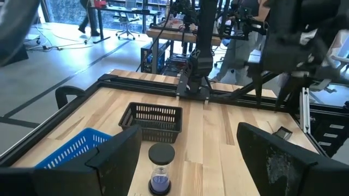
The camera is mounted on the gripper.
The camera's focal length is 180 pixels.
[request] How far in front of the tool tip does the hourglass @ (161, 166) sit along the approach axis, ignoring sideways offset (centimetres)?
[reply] 16.0 cm
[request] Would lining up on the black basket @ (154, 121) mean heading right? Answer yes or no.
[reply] No
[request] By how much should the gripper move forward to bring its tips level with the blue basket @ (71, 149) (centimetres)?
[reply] 21.3 cm
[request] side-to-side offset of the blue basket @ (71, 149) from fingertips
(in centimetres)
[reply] Left: 23.0 cm
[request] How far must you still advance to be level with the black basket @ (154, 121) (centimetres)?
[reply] 37.7 cm
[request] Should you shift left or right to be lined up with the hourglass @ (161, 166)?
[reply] Left
